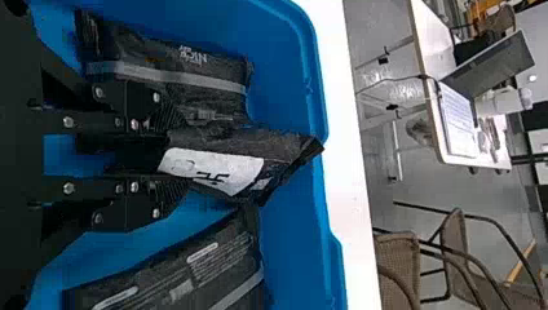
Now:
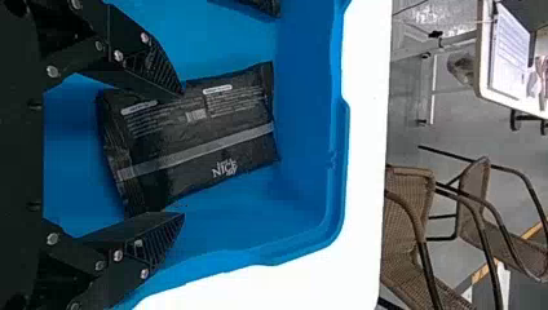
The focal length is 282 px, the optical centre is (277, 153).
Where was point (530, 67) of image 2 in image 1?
[477, 128]
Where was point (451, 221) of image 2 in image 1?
[440, 277]
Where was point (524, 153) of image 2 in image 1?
[487, 194]
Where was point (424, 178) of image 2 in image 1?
[408, 241]
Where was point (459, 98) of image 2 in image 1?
[421, 153]
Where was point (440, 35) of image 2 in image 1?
[395, 108]
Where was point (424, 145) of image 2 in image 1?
[398, 200]
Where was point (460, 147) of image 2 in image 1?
[431, 198]
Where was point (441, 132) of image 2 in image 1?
[411, 186]
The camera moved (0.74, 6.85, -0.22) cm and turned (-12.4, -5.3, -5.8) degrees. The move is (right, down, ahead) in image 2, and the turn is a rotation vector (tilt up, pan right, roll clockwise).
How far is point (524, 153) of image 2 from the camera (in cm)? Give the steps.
Same point in image 1: (487, 194)
Lens distortion: small
Corrected for the turn = (487, 194) rotated by (12.4, 5.3, 5.8) degrees = (524, 157)
Parallax in y = 157 - 153 = 4 px, too small to triangulate
Depth ≈ 386.7 cm
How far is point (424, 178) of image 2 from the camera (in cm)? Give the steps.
Same point in image 1: (408, 241)
Lens distortion: small
Corrected for the turn = (408, 241) rotated by (12.4, 5.3, 5.8) degrees = (427, 194)
Parallax in y = 194 - 178 = 16 px
Pixels from centre = 194 - 153 = 41 px
Depth = (focal length × move down - pixels from centre × move ahead) / parallax = (282 × 6.85 - 41 × (-0.22)) / 16 = (1931.7 - (-9.02)) / 16 = 1940.72 / 16 = 121.3 cm
